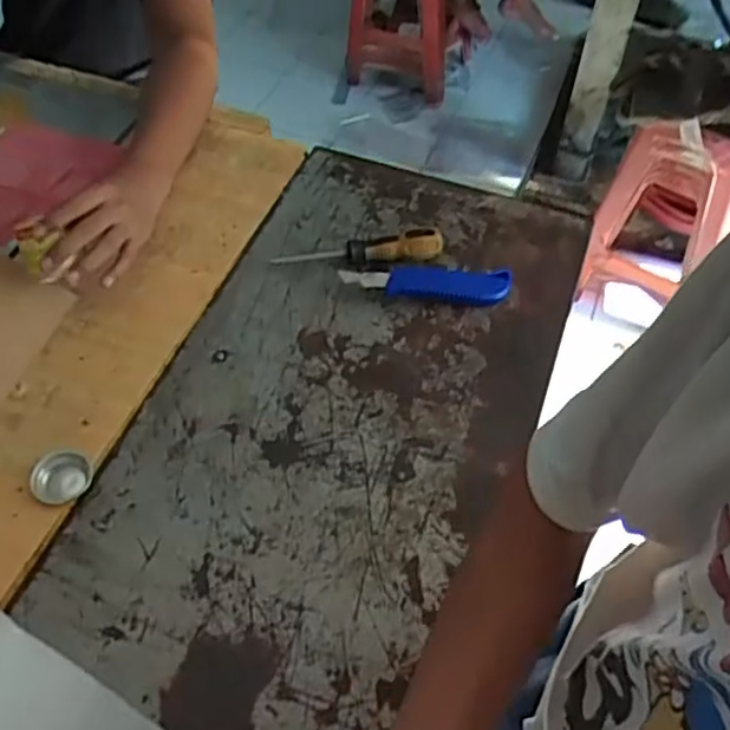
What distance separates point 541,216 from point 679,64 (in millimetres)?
812

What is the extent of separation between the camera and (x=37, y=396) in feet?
2.333

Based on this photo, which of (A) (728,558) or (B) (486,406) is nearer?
(A) (728,558)

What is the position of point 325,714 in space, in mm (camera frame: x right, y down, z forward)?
(-28, 249, 552)

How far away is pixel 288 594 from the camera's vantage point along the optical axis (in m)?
0.604

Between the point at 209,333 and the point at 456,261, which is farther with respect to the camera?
the point at 456,261

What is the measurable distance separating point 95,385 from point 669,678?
1.807 ft

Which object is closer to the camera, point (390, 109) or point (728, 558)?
point (728, 558)

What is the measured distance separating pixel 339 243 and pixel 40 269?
30.1cm

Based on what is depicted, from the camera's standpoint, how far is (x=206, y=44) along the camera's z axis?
0.905 meters

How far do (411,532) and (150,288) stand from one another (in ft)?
1.200

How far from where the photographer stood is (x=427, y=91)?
7.688 ft

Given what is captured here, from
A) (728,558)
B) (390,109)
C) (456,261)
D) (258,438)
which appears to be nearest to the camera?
(728,558)

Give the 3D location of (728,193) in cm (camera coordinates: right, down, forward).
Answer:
(71.7, -33.9, 152.5)

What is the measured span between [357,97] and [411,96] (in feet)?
0.601

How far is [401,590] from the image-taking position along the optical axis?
0.608m

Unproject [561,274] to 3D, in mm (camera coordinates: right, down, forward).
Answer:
(205, -94, 804)

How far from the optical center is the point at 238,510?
2.111 feet

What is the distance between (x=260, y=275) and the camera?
79.4 cm

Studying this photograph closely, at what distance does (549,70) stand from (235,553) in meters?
2.153

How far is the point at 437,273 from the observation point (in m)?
0.777

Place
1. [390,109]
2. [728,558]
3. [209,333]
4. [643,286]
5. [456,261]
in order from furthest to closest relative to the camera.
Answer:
[390,109] → [643,286] → [456,261] → [209,333] → [728,558]

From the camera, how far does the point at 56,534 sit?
0.624m
